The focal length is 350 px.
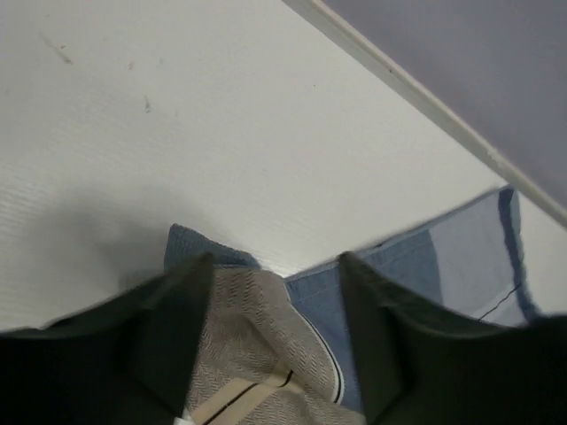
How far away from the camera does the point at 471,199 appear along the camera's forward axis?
41.7 cm

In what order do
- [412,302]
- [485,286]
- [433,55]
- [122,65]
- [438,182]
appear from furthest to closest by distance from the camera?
[485,286]
[438,182]
[433,55]
[122,65]
[412,302]

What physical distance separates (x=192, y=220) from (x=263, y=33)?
0.526 feet

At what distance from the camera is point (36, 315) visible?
0.194 m

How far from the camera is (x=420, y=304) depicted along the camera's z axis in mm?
86

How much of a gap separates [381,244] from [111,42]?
0.881 feet

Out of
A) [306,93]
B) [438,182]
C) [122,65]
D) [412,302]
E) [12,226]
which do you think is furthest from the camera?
[438,182]

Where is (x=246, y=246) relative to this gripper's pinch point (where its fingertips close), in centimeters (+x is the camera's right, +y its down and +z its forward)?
(-2.4, 0.6, 11.1)

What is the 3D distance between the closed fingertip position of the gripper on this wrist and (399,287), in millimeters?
63

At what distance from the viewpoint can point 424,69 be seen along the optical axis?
0.360 metres

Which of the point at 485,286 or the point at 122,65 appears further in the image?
the point at 485,286

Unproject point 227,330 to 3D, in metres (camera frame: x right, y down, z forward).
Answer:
(-0.041, 0.078, 0.239)

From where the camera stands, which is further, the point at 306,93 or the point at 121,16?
the point at 306,93

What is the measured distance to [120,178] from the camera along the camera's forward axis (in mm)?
217

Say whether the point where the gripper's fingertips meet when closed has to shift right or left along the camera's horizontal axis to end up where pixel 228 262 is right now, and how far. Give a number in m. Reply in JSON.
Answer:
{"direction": "left", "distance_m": 0.033}

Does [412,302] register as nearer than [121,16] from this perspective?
Yes

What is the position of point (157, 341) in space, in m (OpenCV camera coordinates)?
(-0.032, 0.031, 0.087)

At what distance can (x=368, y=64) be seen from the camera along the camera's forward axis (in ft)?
1.111

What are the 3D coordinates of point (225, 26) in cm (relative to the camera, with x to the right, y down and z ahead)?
(-4.5, -14.3, 25.8)

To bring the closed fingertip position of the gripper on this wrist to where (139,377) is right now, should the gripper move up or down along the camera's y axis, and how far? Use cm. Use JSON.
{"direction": "down", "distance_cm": 1.9}

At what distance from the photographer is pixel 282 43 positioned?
0.284 m

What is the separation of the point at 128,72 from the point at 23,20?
0.187 ft

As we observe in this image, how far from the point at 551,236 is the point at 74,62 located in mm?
637

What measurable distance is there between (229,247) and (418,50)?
0.875 feet

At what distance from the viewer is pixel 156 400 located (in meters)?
0.085

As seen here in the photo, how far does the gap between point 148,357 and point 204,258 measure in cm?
5.6

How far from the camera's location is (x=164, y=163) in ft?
0.760
